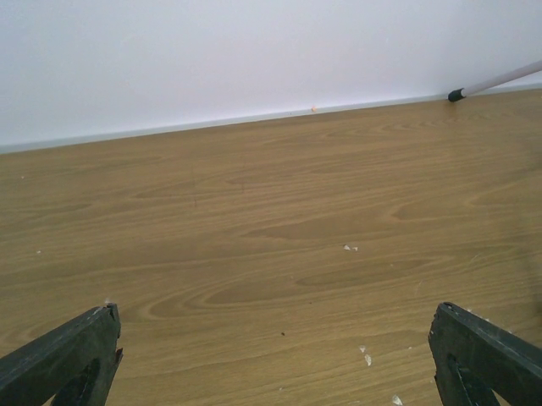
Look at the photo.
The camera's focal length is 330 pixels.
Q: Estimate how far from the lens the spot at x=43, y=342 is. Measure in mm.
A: 70 mm.
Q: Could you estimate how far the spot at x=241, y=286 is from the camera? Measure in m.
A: 0.358 m.
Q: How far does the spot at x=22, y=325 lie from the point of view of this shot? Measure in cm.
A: 32.9 cm.
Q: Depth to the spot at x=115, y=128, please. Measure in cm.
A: 52.4 cm.
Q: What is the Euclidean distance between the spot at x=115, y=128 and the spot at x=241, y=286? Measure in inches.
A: 13.5 in.
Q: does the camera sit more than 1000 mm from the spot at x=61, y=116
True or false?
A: False.
